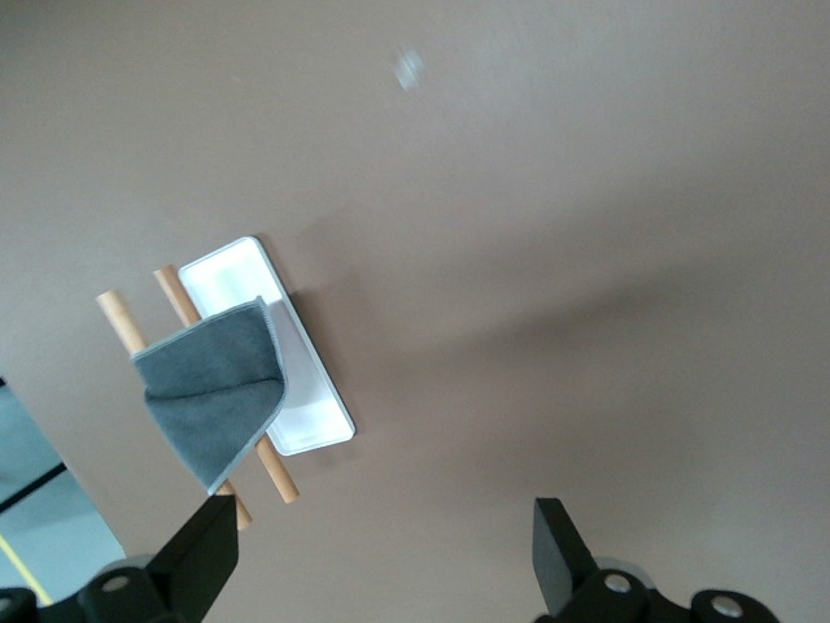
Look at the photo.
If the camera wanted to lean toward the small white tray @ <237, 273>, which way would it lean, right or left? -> Left.
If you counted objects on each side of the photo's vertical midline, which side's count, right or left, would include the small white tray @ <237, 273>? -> Left.
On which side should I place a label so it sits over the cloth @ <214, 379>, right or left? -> Left.
